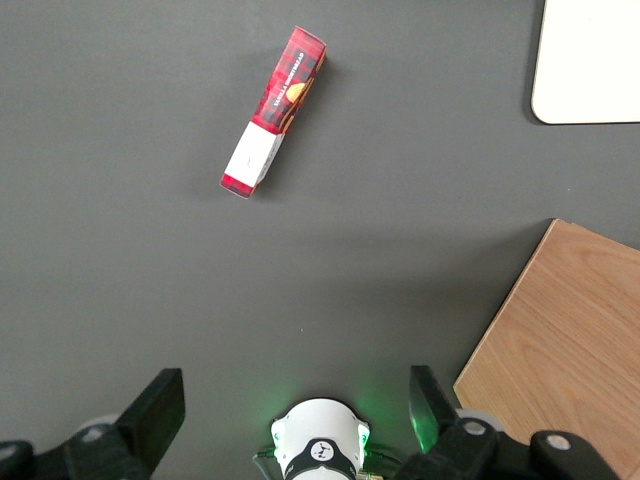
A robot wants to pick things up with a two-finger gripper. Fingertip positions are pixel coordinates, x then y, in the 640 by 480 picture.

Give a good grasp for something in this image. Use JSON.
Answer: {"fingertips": [[251, 106], [291, 129]]}

